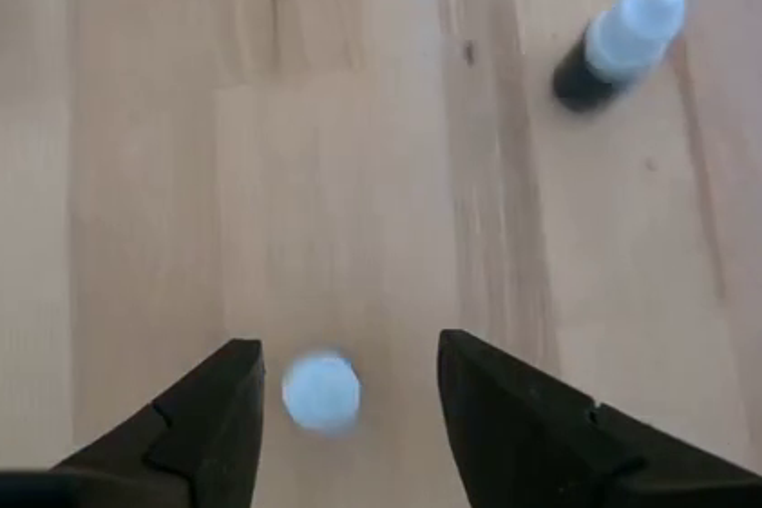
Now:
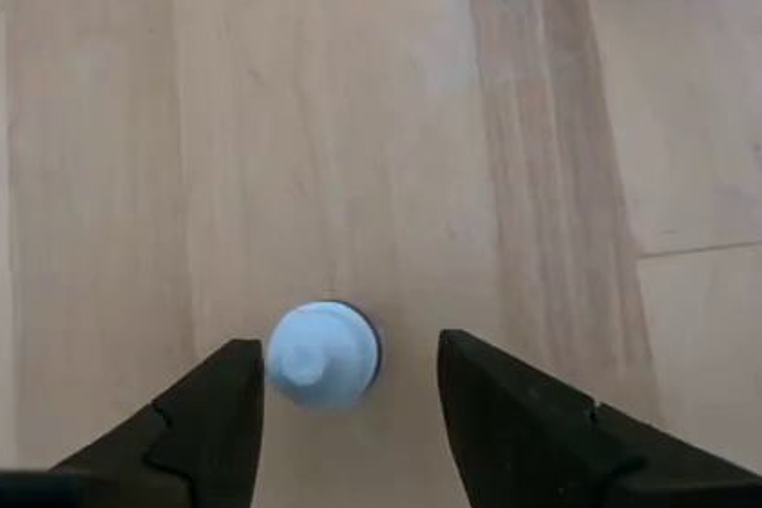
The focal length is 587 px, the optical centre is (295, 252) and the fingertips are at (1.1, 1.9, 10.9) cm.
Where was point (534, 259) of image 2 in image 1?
[485, 319]
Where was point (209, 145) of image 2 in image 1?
[241, 213]
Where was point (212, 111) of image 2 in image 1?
[245, 186]
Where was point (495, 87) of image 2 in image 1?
[462, 189]
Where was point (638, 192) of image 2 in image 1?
[559, 275]
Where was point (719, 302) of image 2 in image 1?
[611, 358]
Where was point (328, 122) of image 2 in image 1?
[337, 202]
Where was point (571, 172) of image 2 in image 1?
[513, 257]
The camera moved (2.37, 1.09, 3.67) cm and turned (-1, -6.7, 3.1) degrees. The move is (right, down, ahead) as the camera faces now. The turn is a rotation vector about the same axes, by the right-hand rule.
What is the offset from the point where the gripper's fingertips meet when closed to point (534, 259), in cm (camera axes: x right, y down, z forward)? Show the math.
Match in image 1: (485, 319)
Lens distortion: small
Corrected for the turn = (485, 319) rotated by (1, 6.7, -3.1) degrees = (567, 299)
Parallax in y = 299 - 259 = 40 px
Pixels from centre = 299 - 252 = 47 px
Depth = (focal length * move down - pixels from centre * move ahead) / parallax = (587 * 1.09 - 47 * 3.67) / 40 = (639.83 - 172.49) / 40 = 467.34 / 40 = 11.7 cm
Right of the camera = (x - centre x) * depth / focal length = (534 - 295) * 11.7 / 587 = 4.8 cm
Down from the camera = (y - centre y) * depth / focal length = (259 - 252) * 11.7 / 587 = 0.1 cm
Offset = (right, down, depth) - fingertips = (4.8, 0.1, 11.7) - (1.1, 1.9, 10.9) = (3.7, -1.8, 0.8) cm
If I closed now, would that point be between the fingertips? maybe
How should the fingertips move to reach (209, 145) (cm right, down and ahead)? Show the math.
Match in image 1: (241, 213)
Lens distortion: small
Corrected for the turn = (241, 213) rotated by (1, 6.7, -3.1) degrees = (307, 204)
Parallax in x = 307 - 209 = 98 px
Pixels from centre = 307 - 295 = 12 px
Depth = (focal length * move right - pixels from centre * move ahead) / parallax = (587 * 2.37 - 12 * 3.67) / 98 = (1391.19 - 44.04) / 98 = 1347.15 / 98 = 13.7 cm
Right of the camera = (x - centre x) * depth / focal length = (209 - 295) * 13.7 / 587 = -2.0 cm
Down from the camera = (y - centre y) * depth / focal length = (145 - 252) * 13.7 / 587 = -2.5 cm
Offset = (right, down, depth) - fingertips = (-2.0, -2.5, 13.7) - (1.1, 1.9, 10.9) = (-3.1, -4.4, 2.8) cm
If I closed now, would that point be between the fingertips? no
